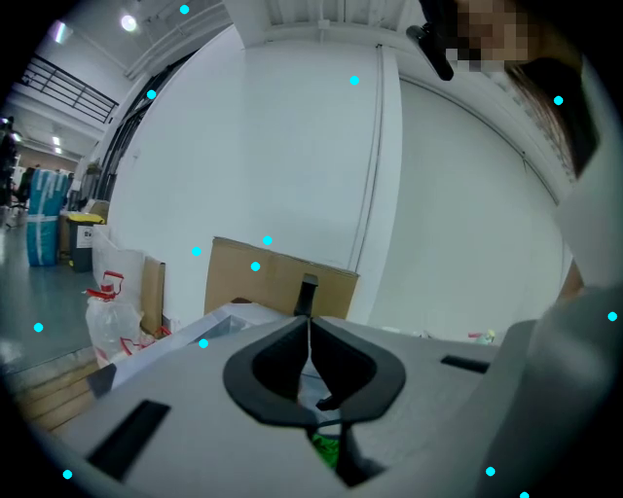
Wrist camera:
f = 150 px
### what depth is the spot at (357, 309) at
20.1 inches

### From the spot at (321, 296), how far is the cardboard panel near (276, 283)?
6.8 inches

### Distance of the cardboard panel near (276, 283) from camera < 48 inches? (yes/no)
yes

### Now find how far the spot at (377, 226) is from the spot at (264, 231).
17.3 inches

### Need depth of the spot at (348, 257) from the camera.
21.4 inches

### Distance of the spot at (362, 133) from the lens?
21.7 inches

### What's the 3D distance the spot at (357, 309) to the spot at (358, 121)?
33.1 inches

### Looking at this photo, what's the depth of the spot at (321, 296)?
20.2 inches

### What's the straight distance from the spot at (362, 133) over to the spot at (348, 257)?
22.2 inches

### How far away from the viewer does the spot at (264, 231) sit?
22.7 inches

